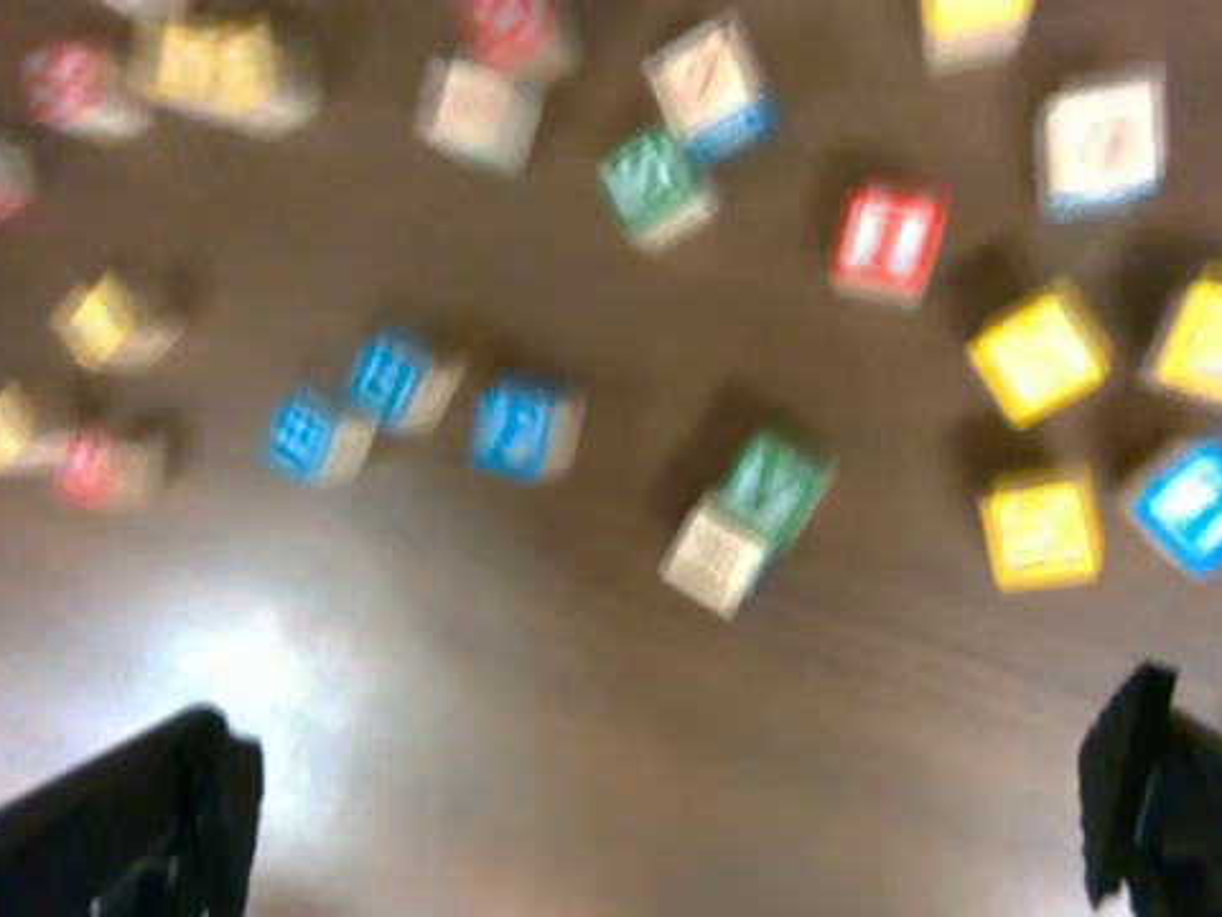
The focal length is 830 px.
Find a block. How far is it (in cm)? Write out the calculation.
Pixel: (1039, 352)
Edge pixels: (1013, 310), (1073, 401)
Span in the image = sqrt((1073 - 1013)**2 + (401 - 310)**2) = 109 px
Physical span ~ 3.5 cm
Depth = focal length * physical span / span in the image = 830 * 3.5 / 109 = 26.7 cm
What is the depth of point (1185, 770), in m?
0.077
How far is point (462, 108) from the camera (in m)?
0.332
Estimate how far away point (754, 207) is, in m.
0.327
